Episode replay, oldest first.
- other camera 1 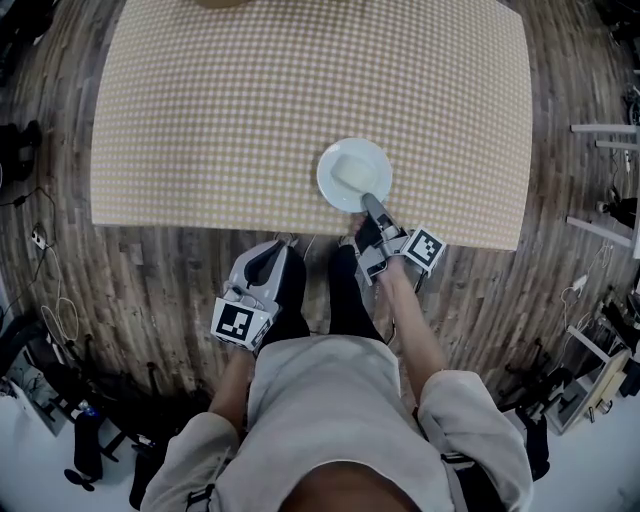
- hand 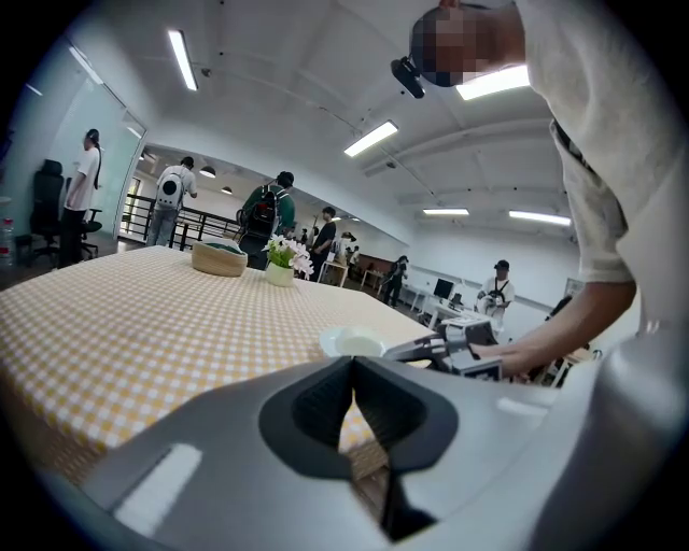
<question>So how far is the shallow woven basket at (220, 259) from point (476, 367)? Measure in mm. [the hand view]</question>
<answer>669</answer>
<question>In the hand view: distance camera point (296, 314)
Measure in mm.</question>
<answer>420</answer>
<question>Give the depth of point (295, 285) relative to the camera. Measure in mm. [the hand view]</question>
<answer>693</answer>
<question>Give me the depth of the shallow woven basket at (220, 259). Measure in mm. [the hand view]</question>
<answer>452</answer>
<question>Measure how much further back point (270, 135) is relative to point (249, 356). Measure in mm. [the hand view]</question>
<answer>2450</answer>
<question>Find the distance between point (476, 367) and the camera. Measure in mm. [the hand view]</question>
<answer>148</answer>
